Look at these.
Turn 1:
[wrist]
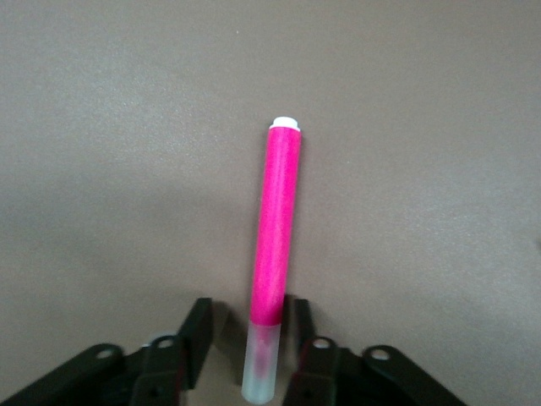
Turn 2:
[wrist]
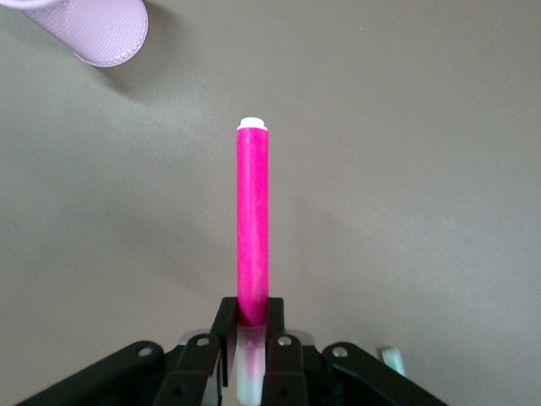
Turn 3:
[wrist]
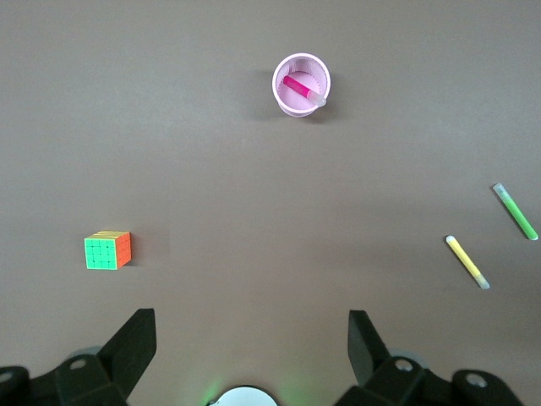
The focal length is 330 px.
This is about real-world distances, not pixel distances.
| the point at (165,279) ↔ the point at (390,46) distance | 24.6 in. |
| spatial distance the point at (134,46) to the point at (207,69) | 5.6 in. |
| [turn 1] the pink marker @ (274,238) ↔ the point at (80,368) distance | 3.4 in. |
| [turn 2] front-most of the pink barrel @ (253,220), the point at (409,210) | The pink barrel @ (253,220). |
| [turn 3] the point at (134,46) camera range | 23.8 in. |
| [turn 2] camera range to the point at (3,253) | 12.5 in. |
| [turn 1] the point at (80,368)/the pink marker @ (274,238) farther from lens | The pink marker @ (274,238). |
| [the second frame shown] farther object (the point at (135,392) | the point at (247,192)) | The point at (247,192). |
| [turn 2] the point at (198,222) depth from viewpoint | 12.1 in. |
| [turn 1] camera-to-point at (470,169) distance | 6.2 in. |
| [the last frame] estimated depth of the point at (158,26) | 23.5 in. |
